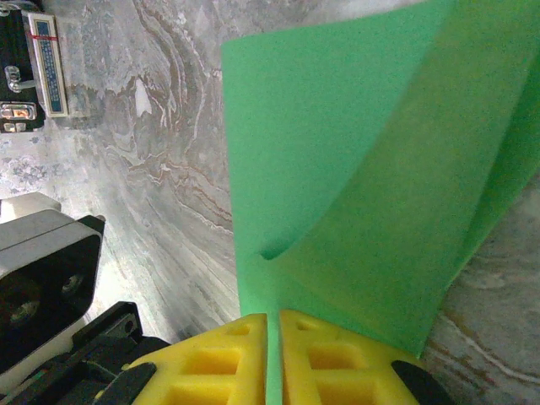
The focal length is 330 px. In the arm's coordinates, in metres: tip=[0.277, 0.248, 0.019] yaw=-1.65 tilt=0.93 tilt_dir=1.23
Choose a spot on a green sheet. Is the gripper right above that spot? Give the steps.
Green sheet: at (383, 132)
Where the gripper would land: (289, 320)
Offset right in the image ≈ 0.029 m
Offset up in the image ≈ 0.054 m
Image right, in the arm's axes = (cos(yaw), sin(yaw)) = (cos(-1.65), sin(-1.65)) = (-0.079, -0.997)
Image up, in the arm's axes = (-sin(yaw), cos(yaw)) = (0.997, -0.079)
Move = offset right · image right + offset up · image up = 0.029 · (-0.079, -0.997) + 0.054 · (0.997, -0.079) = (0.052, -0.033) m
Goal = tip + move = (0.277, 0.248) + (0.052, -0.033) = (0.329, 0.215) m
Distance to move = √(0.052² + (-0.033)²) = 0.062 m
Lined up (within 0.02 m)? 0.062 ≥ 0.02, so no
